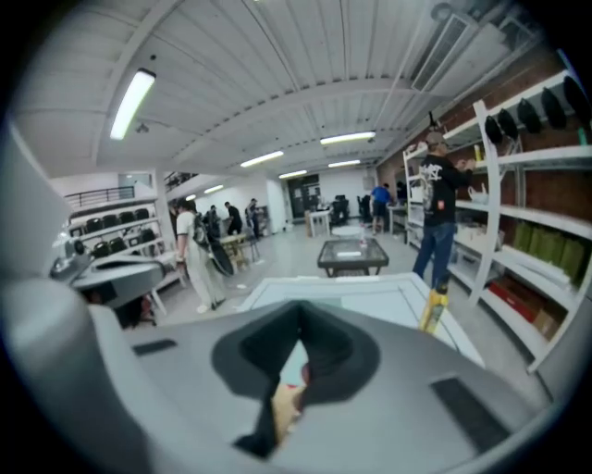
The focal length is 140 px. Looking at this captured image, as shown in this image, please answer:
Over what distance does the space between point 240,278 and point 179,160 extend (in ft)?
10.321

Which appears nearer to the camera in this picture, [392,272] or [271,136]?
[392,272]

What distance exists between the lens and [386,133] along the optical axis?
3.059 meters

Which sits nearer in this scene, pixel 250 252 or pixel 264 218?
pixel 250 252

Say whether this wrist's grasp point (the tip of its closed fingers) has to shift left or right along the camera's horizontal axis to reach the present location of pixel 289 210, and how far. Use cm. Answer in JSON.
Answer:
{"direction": "left", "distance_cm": 44.4}

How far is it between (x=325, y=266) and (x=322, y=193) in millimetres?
4425

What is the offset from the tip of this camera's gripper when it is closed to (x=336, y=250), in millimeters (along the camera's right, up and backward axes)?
(384, -132, -1331)

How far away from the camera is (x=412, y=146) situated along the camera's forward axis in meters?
1.945

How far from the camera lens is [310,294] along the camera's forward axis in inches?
23.77

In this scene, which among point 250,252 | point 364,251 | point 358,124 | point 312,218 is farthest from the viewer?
point 312,218

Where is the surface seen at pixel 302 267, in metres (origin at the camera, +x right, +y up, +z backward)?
(0.031, -0.676, -2.701)

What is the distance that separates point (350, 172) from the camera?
16.392 ft

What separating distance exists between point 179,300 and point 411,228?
458.9cm

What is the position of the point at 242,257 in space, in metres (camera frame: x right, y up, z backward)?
(-1.297, -0.562, -2.977)

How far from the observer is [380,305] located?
45.6 centimetres

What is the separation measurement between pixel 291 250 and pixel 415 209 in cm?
304.1

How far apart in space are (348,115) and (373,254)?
2985 mm

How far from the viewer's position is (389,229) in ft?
13.216

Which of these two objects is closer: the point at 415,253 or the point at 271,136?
the point at 415,253

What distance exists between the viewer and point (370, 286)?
0.576 m

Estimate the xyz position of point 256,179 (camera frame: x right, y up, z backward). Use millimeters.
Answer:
(-1672, 2054, -5001)

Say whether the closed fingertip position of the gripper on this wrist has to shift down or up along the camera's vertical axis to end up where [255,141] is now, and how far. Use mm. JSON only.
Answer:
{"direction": "up", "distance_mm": 2384}

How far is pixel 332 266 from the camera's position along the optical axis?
120.1 cm

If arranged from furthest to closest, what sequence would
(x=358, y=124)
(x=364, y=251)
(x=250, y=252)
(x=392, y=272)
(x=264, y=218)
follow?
1. (x=264, y=218)
2. (x=250, y=252)
3. (x=358, y=124)
4. (x=392, y=272)
5. (x=364, y=251)

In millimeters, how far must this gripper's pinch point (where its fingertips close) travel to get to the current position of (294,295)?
563

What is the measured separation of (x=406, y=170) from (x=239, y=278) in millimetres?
4077

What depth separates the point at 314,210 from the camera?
5208 mm
